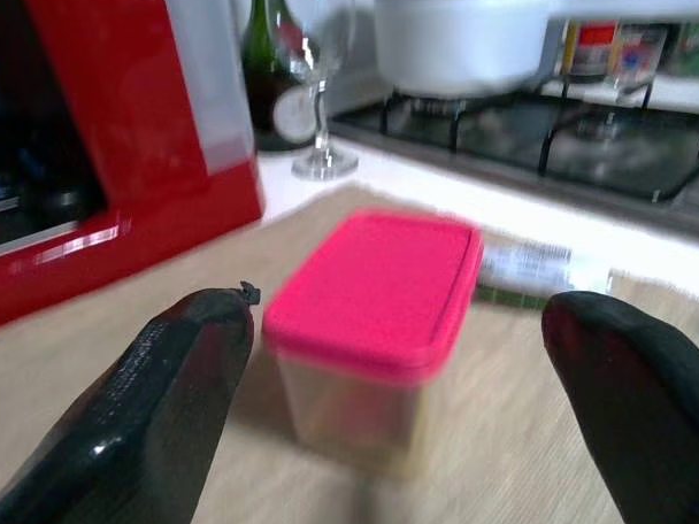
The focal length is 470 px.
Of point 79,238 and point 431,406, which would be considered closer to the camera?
point 431,406

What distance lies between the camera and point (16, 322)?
274 mm

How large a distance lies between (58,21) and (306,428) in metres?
0.229

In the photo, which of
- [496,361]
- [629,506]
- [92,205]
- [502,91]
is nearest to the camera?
[629,506]

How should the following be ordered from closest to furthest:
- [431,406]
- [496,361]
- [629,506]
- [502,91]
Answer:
[629,506]
[431,406]
[496,361]
[502,91]

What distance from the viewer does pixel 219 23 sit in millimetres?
297

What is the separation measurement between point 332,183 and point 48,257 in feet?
0.760

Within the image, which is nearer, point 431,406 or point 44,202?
point 431,406

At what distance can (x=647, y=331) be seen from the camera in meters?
0.072

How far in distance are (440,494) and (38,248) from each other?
0.253m

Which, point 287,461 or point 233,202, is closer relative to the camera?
point 287,461

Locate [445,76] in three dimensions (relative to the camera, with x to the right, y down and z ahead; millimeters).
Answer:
(96, -185, 464)

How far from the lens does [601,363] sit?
79 mm

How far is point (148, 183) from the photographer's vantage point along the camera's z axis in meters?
0.290

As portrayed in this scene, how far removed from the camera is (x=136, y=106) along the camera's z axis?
270 millimetres

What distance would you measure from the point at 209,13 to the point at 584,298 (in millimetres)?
288

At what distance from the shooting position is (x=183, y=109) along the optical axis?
28.8 centimetres

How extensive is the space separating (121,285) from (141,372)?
26.3 cm

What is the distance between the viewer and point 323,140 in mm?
448

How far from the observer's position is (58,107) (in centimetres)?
25.7

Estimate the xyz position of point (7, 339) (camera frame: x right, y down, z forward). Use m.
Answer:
(-0.191, 0.043, 0.264)

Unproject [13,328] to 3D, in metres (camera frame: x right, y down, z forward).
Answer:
(-0.194, 0.038, 0.273)

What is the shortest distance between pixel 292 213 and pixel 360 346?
9.67 inches
